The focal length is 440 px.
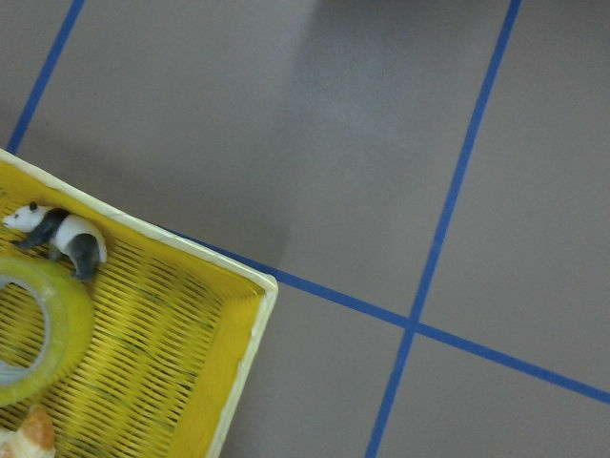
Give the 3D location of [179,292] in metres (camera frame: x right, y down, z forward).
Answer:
(-0.105, 0.054, 0.367)

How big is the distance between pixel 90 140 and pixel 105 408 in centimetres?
22.8

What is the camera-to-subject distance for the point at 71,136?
389 millimetres

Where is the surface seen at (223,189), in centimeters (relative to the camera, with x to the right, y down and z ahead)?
(-7.2, -3.3, 38.8)

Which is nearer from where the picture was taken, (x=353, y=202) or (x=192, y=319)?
(x=192, y=319)

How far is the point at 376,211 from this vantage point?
0.39 meters

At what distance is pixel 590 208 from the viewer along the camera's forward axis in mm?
395

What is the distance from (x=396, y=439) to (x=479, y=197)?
220 millimetres

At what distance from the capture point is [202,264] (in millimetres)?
316

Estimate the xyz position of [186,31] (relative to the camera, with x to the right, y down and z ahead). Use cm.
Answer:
(-11.0, -18.0, 40.4)

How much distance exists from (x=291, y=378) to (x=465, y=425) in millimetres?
151

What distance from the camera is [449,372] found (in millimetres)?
373

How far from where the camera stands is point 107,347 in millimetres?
360

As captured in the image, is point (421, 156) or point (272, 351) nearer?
point (272, 351)

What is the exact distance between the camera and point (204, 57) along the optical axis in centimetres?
40.2

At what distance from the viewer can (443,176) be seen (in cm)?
39.5

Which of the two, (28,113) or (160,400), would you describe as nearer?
(160,400)

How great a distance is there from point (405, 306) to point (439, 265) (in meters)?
0.05

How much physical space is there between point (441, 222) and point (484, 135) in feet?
0.30

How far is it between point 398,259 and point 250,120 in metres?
0.18

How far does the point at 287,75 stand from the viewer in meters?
0.40
